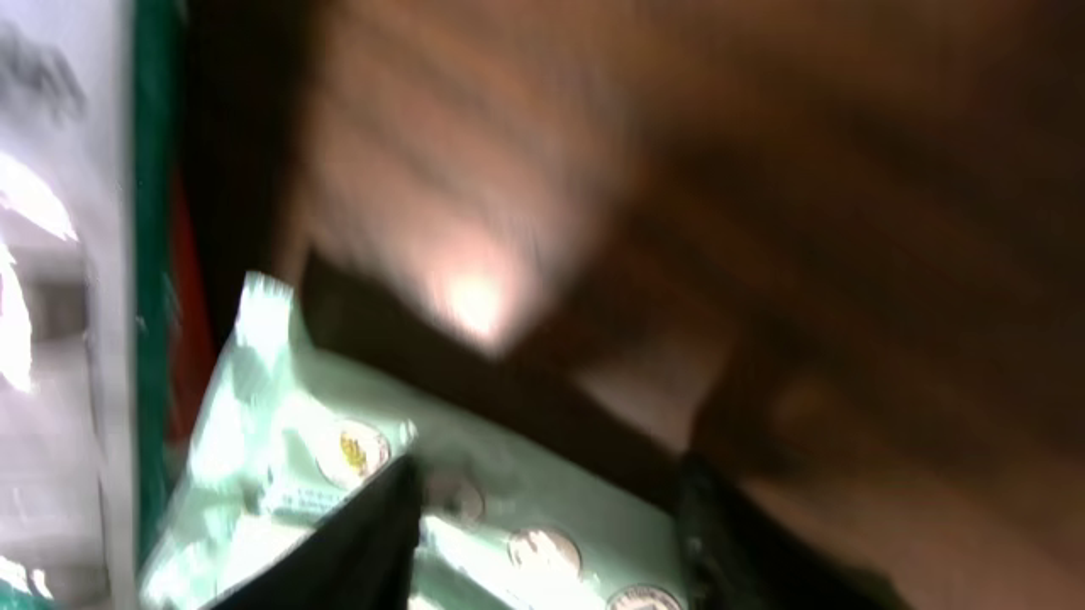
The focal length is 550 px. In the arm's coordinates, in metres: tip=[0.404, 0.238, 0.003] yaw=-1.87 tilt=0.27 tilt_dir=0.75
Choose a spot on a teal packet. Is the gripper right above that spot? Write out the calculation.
Teal packet: at (539, 539)
Where the gripper would land: (542, 488)
Gap right in the picture ≈ 0.000 m
Gap up in the picture ≈ -0.008 m
Picture right, in the arm's axes = (cos(yaw), sin(yaw)) = (cos(-1.87), sin(-1.87)) = (-0.295, -0.956)
Picture up, in the arm's axes = (-sin(yaw), cos(yaw)) = (0.956, -0.295)
Move = gap right × picture right + gap up × picture up = 0.000 × (-0.295, -0.956) + (-0.008) × (0.956, -0.295) = (-0.008, 0.002) m
Target = tip + move = (0.404, 0.238) + (-0.008, 0.002) = (0.396, 0.240) m
Distance to move = √((-0.008)² + 0.002²) = 0.008 m
Lined up (within 0.02 m)? 0.008 < 0.02, so yes
